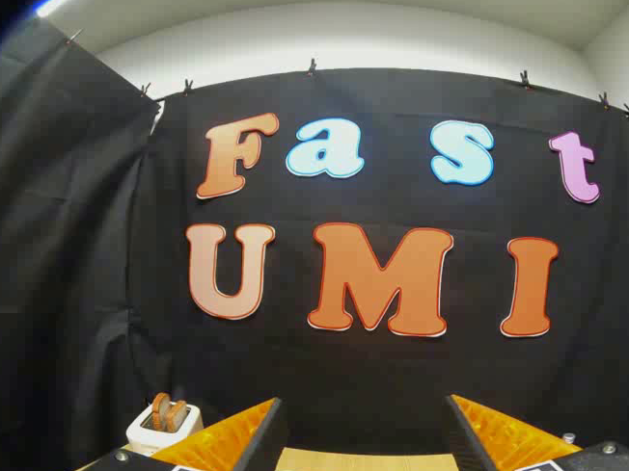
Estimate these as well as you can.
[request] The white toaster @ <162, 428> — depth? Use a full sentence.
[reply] The camera sees the white toaster @ <162, 428> at a depth of 18.3 in.
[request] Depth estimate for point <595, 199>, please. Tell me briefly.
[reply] The scene depth at point <595, 199> is 26.8 in.
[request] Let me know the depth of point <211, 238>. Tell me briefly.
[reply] The camera sees point <211, 238> at a depth of 38.9 in.
